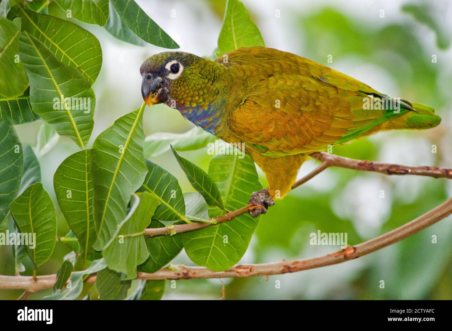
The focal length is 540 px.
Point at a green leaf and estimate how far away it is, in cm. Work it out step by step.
Pixel: (116, 172)
Edge pixels: (100, 249), (144, 103)
Span in the image = √((144 - 100)² + (249 - 103)²) = 152 px
True span ≈ 9.9 cm
Distance from the camera = focal length · true span / span in the image = 540 · 9.9 / 152 = 35.2 cm
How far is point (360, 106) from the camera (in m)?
0.45
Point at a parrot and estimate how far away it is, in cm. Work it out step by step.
Pixel: (275, 107)
Edge pixels: (142, 84), (435, 125)
Span in the image = √((435 - 142)² + (125 - 84)²) = 296 px
True span ≈ 24.2 cm
Distance from the camera = focal length · true span / span in the image = 540 · 24.2 / 296 = 44.1 cm
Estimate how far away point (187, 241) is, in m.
0.39
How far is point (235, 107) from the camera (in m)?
0.44
